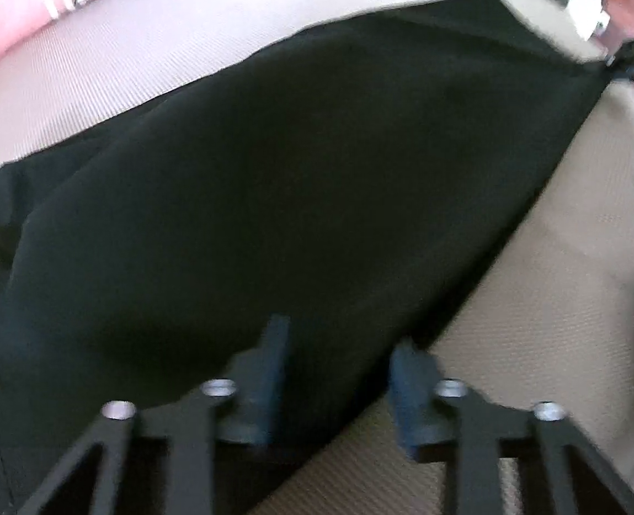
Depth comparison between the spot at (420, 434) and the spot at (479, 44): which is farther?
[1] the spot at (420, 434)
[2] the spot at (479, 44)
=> 2
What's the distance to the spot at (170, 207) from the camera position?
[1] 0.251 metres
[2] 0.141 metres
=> 2
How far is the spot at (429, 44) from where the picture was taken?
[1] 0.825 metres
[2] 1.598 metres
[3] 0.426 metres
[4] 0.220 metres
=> 4
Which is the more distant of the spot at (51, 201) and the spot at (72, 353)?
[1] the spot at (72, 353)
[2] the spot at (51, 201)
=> 2
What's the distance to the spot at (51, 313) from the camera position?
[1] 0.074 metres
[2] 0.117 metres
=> 2
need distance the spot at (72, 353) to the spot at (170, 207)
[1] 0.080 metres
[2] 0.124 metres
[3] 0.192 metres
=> 1
